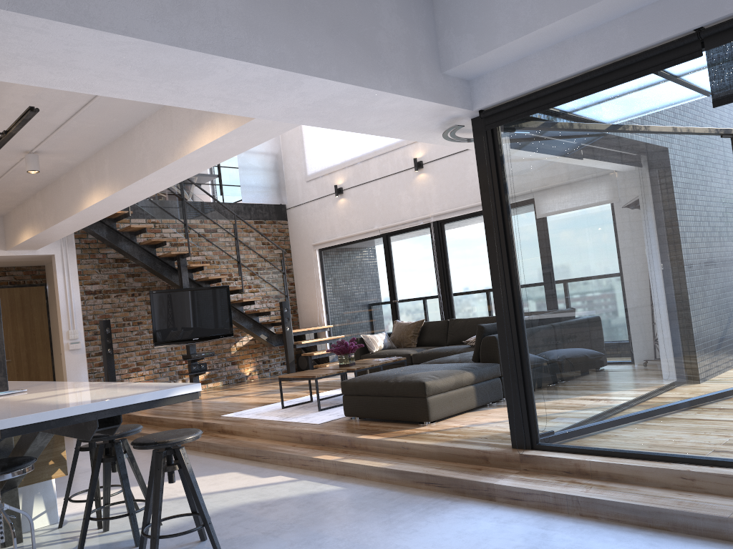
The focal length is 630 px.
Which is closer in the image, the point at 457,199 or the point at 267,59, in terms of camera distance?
the point at 267,59

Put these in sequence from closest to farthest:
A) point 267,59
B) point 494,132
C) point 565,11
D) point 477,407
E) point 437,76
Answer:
point 267,59 → point 565,11 → point 437,76 → point 494,132 → point 477,407

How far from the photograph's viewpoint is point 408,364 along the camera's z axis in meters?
7.71

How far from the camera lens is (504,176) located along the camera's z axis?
3842 millimetres

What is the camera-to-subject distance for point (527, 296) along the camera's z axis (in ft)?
12.4

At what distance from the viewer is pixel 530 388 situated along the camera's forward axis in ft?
12.4

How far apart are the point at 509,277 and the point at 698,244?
107 cm

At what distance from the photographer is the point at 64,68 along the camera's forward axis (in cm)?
254

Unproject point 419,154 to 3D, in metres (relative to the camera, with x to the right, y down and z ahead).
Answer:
(0.74, -1.84, 8.97)

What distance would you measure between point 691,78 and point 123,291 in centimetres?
796

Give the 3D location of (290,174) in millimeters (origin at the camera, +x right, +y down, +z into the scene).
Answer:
(-1322, -1932, 11115)

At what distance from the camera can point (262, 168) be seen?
35.9ft

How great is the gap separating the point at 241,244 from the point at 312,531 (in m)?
6.51

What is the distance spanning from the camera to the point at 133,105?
15.6 ft

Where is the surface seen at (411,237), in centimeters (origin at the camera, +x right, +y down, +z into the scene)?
(65, -68, 928)

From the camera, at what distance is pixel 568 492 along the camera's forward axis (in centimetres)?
323

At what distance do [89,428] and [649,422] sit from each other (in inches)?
107

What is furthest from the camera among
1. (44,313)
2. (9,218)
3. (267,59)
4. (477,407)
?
(44,313)

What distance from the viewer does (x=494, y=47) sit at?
3.35 metres

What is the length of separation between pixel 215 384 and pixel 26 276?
11.1 ft

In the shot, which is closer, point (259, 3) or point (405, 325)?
point (259, 3)

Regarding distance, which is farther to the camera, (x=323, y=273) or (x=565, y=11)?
(x=323, y=273)

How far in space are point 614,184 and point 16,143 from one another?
186 inches
